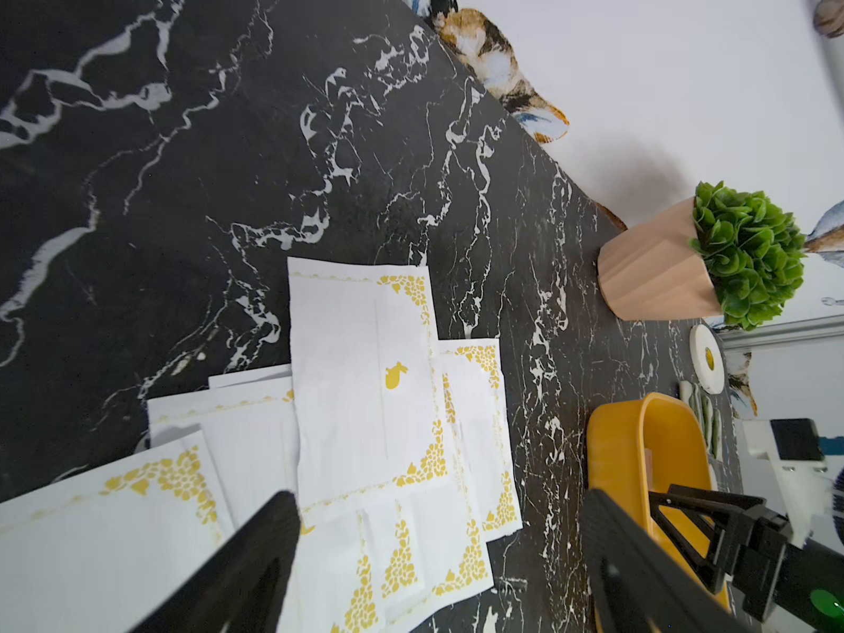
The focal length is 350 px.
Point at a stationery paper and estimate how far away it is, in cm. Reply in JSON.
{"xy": [363, 315], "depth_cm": 23.5}
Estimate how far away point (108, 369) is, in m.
0.17
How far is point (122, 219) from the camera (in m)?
0.18
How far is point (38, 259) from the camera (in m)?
0.16
